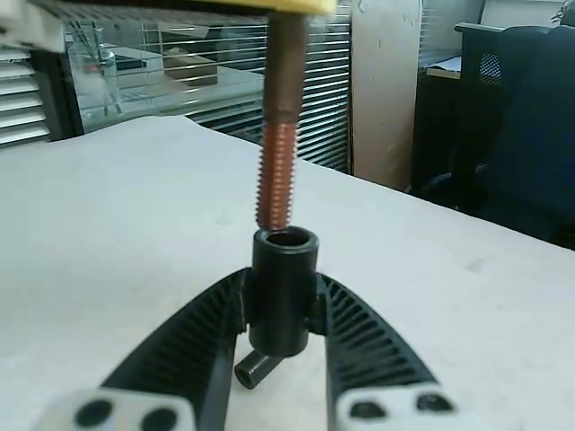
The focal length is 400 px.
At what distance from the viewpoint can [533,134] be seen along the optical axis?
615 millimetres

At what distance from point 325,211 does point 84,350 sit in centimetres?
28.7

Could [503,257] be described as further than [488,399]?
Yes

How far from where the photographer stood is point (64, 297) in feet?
1.128

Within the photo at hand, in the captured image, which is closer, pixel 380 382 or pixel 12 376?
pixel 380 382

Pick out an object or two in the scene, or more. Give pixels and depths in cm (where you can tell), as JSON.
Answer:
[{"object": "copper-coloured hex-head bolt", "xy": [279, 171]}, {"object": "short black tube", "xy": [251, 368], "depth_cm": 27.0}, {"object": "black cylindrical sleeve", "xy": [283, 279], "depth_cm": 12.5}]

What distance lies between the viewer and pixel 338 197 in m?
0.518

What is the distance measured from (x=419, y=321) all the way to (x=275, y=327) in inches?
9.00

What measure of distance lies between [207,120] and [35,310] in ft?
2.710

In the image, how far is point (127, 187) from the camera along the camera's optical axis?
53.2cm

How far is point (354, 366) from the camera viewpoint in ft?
0.303

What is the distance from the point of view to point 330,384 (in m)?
0.089

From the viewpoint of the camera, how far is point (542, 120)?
0.602 metres

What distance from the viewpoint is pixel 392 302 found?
1.139 feet

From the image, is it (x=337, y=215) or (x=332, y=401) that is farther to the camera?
(x=337, y=215)

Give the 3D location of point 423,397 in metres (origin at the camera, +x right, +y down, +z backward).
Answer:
(0.026, 0.036, -0.081)

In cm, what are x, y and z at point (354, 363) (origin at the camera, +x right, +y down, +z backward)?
(1.4, 3.4, -9.4)

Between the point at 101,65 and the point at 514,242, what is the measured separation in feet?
2.668
